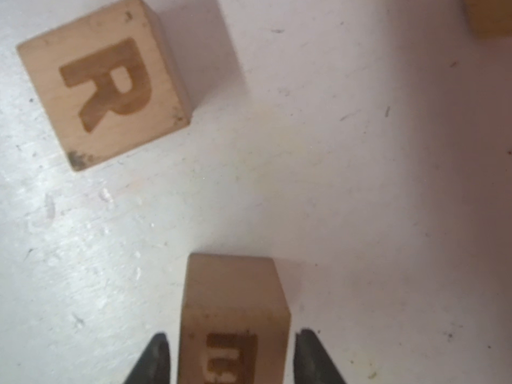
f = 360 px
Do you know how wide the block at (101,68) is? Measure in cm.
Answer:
3.1 cm
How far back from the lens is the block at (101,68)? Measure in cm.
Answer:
8.1 cm
